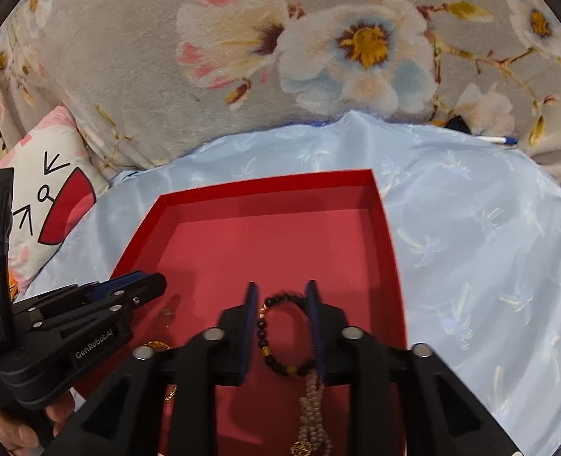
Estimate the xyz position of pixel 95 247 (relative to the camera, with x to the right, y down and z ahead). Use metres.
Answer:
(-0.306, 0.031, 0.296)

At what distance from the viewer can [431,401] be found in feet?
0.137

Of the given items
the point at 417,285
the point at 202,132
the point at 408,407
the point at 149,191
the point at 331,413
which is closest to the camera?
the point at 408,407

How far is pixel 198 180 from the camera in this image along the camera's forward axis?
319mm

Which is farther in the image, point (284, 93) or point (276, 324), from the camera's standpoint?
point (284, 93)

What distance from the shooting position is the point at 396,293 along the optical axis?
12.0 centimetres

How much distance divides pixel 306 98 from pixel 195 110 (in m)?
0.183

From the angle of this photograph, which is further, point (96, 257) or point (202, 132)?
point (202, 132)

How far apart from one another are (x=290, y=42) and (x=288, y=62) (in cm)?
3.1

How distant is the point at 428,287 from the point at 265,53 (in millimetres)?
326

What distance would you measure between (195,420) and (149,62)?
1.365 feet

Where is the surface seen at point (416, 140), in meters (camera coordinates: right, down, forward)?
(0.181, -0.117, 0.258)

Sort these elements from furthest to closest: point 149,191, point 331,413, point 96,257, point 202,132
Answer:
point 202,132
point 149,191
point 96,257
point 331,413

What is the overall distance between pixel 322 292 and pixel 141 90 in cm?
41.1

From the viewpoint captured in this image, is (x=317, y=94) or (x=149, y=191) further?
(x=149, y=191)

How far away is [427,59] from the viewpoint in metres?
0.202

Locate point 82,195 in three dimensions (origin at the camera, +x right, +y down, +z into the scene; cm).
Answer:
(-43.3, -7.3, 37.2)

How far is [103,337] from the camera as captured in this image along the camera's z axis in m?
0.075

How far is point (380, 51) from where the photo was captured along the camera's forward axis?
21.5 cm

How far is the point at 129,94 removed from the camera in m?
0.301

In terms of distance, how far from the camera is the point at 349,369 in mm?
63

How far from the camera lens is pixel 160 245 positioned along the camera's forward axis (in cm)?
25.1

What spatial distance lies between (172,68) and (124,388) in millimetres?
384
